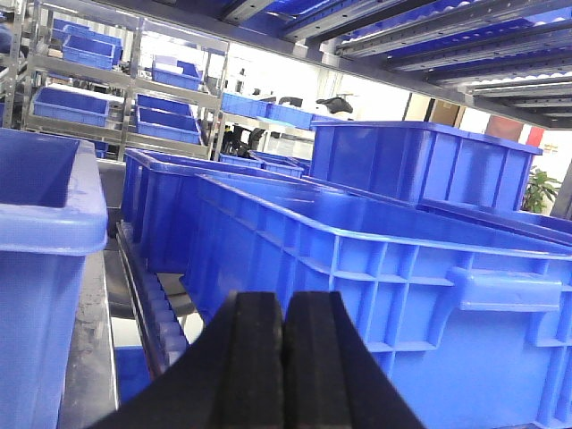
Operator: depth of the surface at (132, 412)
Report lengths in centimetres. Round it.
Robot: 7cm.
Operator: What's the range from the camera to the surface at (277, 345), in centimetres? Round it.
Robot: 9cm.
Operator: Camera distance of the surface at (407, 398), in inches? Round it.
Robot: 13in.
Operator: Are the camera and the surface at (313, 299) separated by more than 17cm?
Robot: No.
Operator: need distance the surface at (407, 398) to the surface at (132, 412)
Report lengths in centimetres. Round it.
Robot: 32cm.
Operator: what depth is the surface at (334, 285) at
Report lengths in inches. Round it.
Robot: 11in.
